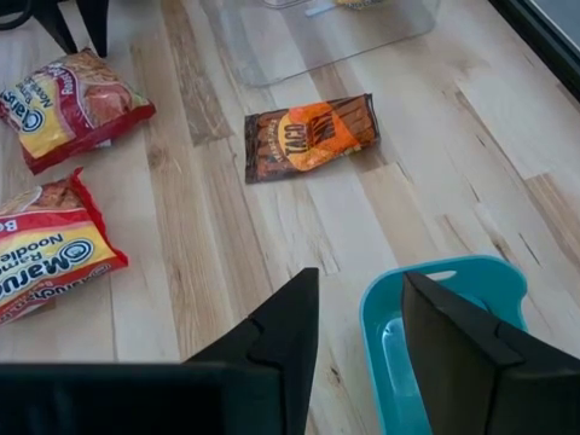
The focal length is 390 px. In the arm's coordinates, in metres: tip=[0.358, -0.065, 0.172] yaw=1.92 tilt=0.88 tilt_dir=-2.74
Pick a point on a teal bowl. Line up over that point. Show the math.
Teal bowl: at (395, 372)
Going straight down, the gripper lands at: (354, 378)
Error right in the picture ~ 0.028 m
Error up in the picture ~ 0.004 m
Picture right, in the arm's axes = (cos(yaw), sin(yaw)) = (cos(1.92), sin(1.92)) = (-0.342, 0.940)
Picture up, in the arm's axes = (-sin(yaw), cos(yaw)) = (-0.940, -0.342)
Move = error right * picture right + error up * picture up = 0.028 * (-0.342, 0.940) + 0.004 * (-0.940, -0.342) = (-0.013, 0.025) m
New position = tip + move = (0.358, -0.065) + (-0.013, 0.025) = (0.345, -0.040) m
Length of the move = sqrt((-0.013)**2 + 0.025**2) = 0.028 m
Lined up before the move (within 0.02 m)? 0.028 >= 0.02, so no
